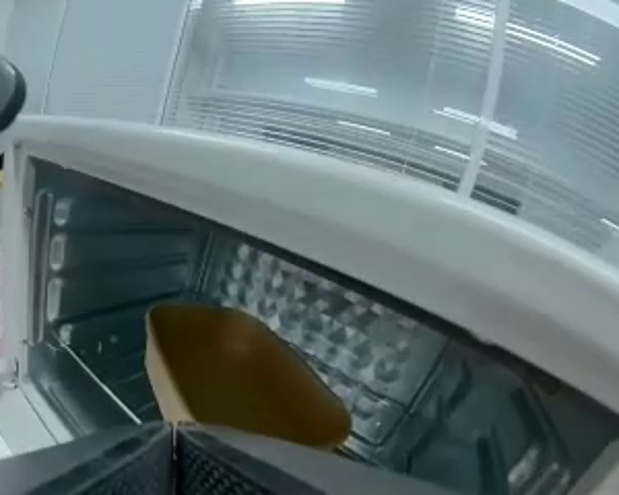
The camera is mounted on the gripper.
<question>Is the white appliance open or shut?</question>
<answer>It is open.</answer>
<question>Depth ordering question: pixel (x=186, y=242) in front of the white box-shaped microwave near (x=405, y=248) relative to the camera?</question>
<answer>No</answer>
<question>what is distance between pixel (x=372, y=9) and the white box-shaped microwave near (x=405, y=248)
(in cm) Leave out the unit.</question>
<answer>106.6</answer>
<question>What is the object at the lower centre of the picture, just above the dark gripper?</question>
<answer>It is a yellowish-brown container with an open top and rounded corners.</answer>
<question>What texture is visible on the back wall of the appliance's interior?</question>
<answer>A raised, diamond-like embossed pattern.</answer>
